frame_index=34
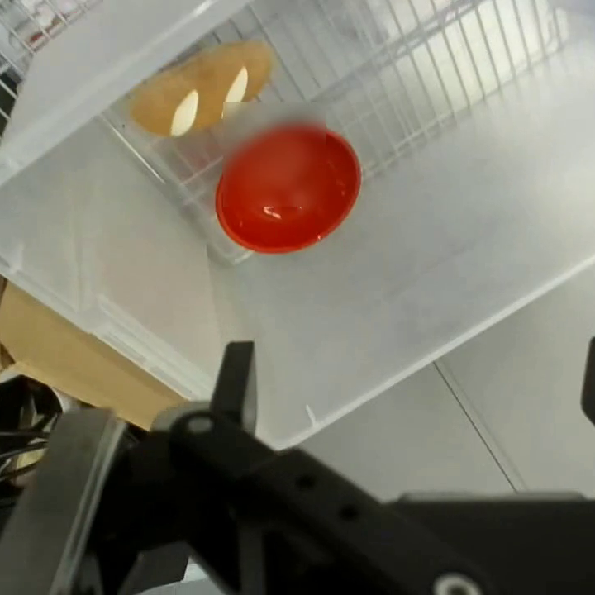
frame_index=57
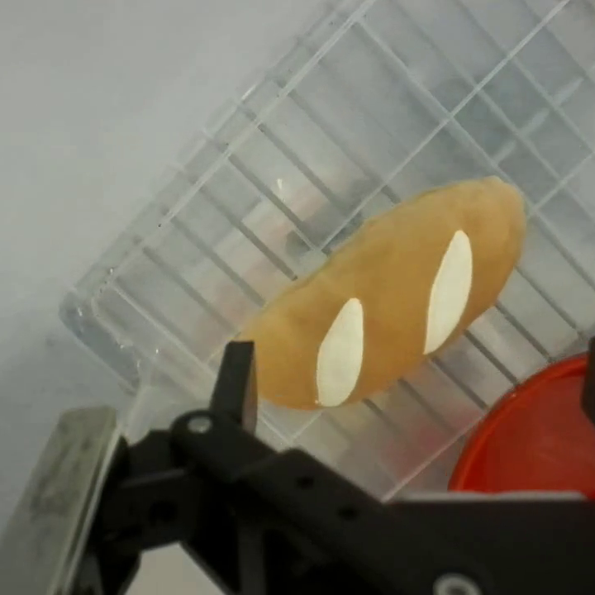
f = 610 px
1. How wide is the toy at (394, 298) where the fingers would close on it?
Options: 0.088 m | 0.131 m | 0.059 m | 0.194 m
0.059 m
